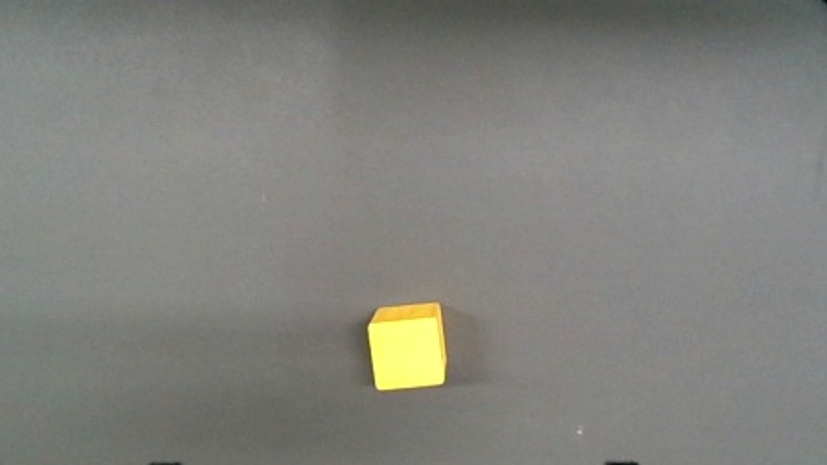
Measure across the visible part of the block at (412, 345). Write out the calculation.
True span ≈ 5.2 cm
Endpoints: (371, 350), (443, 343)
Apparent span = sqrt((443 - 371)^2 + (350 - 343)^2) = 72 px
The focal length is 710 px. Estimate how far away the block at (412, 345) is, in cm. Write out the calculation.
Distance = focal length * true span / apparent span = 710 * 5.2 / 72 = 51.3 cm
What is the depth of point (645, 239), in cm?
54.7
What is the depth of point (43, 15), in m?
0.553
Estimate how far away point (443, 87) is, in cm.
54.2
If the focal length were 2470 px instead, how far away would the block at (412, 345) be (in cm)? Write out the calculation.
Distance = focal length * true span / apparent span = 2470 * 5.2 / 72 = 178.4 cm
